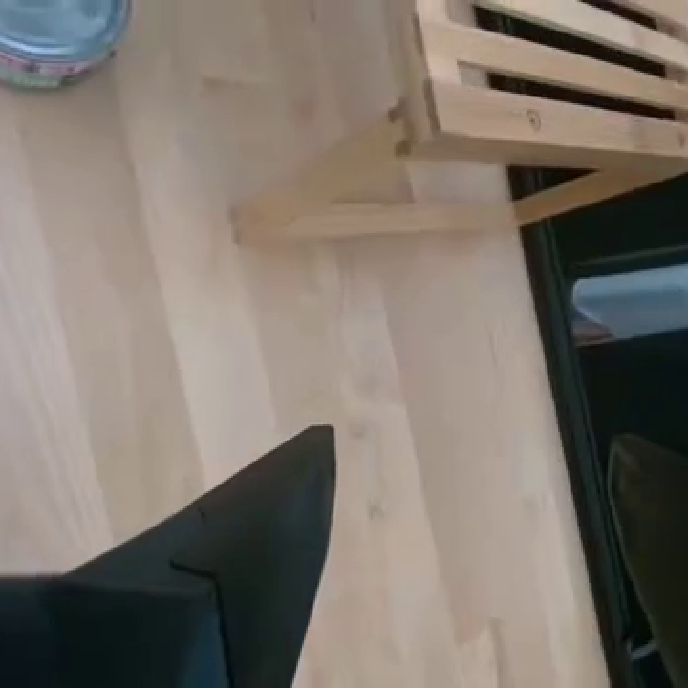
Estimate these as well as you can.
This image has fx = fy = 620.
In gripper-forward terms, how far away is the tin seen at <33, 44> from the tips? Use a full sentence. The approach depth from the fingertips to the tin seen at <33, 44> is about 0.190 metres.
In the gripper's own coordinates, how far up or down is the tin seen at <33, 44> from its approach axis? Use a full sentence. The TCP, moving up or down in the tool frame to center on the tin seen at <33, 44>, needs to go 0.084 metres up.
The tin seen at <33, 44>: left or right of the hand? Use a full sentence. In this image, the tin seen at <33, 44> sits on the gripper's left.
